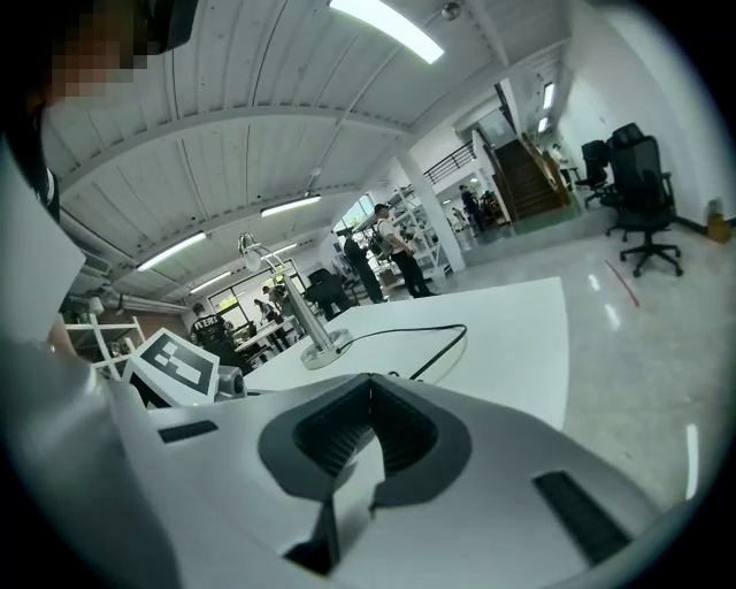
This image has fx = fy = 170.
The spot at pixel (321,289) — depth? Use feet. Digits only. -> 7.8
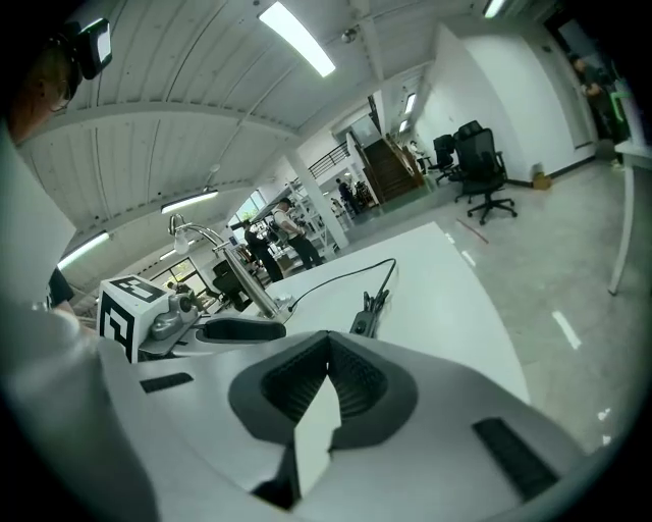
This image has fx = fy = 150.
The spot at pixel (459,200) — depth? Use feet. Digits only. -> 7.2
